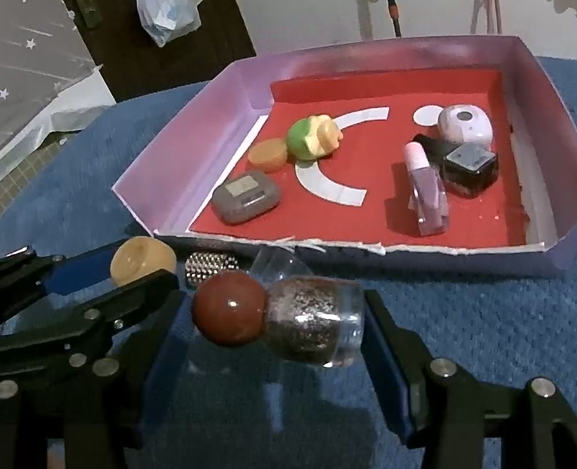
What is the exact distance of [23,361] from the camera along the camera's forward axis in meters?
0.105

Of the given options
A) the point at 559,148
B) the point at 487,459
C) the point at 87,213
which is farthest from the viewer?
the point at 87,213

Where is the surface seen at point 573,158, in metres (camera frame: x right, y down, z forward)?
(0.168, -0.040, 0.159)

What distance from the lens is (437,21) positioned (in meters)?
1.115

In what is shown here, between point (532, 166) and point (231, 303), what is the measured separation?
255mm

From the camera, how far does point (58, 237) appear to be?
367 millimetres

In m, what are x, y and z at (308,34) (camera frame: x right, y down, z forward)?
(0.095, -0.854, 1.380)

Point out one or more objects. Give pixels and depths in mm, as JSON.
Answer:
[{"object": "round-capped glitter bottle", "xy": [305, 318], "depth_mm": 107}]

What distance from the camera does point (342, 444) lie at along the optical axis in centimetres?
15.9

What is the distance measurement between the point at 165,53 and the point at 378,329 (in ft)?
4.039

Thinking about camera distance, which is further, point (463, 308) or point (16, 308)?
point (463, 308)

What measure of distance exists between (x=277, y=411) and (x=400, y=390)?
0.418ft

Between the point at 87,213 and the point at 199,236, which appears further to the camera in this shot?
the point at 87,213

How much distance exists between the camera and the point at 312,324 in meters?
0.107

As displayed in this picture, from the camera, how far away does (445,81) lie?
0.310 metres

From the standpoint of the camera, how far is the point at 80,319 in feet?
0.418

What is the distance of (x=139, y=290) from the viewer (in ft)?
0.505

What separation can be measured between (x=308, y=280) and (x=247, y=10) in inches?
63.96
